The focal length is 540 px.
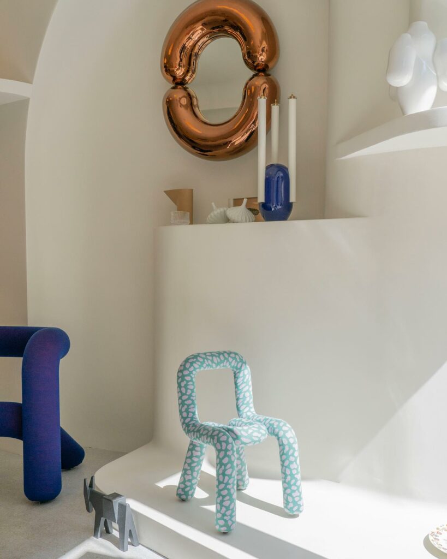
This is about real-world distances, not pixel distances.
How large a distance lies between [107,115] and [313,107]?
1.06 metres

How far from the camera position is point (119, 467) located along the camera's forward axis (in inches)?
85.0

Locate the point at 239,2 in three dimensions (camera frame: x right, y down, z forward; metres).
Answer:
(0.07, -1.15, 2.26)

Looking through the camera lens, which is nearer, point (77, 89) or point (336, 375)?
point (336, 375)

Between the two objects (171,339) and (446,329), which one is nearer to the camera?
(446,329)

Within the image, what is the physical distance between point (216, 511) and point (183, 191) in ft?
4.42

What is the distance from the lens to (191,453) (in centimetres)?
186

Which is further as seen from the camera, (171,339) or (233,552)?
(171,339)

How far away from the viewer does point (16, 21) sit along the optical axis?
265 cm

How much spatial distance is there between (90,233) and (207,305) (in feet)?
3.05

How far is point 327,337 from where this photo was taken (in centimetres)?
193

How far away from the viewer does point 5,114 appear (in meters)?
2.84

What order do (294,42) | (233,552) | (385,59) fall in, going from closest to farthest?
(233,552), (385,59), (294,42)

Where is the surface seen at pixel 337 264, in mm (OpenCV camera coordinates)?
(398, -53, 1911)

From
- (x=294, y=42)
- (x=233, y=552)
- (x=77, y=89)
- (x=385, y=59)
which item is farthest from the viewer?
(x=77, y=89)

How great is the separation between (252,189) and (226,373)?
823 mm

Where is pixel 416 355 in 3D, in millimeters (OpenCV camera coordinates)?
(636, 250, 1799)

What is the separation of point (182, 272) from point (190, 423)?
663mm

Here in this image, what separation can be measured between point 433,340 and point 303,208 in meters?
0.81

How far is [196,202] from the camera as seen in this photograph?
2543 millimetres

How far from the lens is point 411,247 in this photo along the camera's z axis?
180cm

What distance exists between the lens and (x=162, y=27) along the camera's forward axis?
255cm

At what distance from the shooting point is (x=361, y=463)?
189cm
